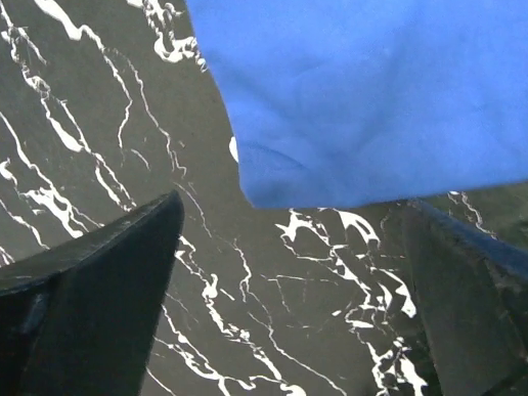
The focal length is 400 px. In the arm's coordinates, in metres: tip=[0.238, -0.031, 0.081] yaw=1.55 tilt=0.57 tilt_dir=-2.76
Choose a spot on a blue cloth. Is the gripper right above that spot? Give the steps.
Blue cloth: at (398, 50)
Where the gripper would land: (320, 151)
Error right in the image ≈ 0.034 m
Error up in the image ≈ 0.051 m
Image right, in the arm's axes = (cos(yaw), sin(yaw)) = (cos(1.55), sin(1.55)) = (0.021, 1.000)
Image up, in the arm's axes = (-sin(yaw), cos(yaw)) = (-1.000, 0.021)
Move = error right × image right + error up × image up = 0.034 × (0.021, 1.000) + 0.051 × (-1.000, 0.021) = (-0.050, 0.035) m
Target = tip + move = (0.238, -0.031) + (-0.050, 0.035) = (0.188, 0.004) m
Length of the move = √((-0.050)² + 0.035²) = 0.061 m
Lined up (within 0.02 m)? 0.061 ≥ 0.02, so no
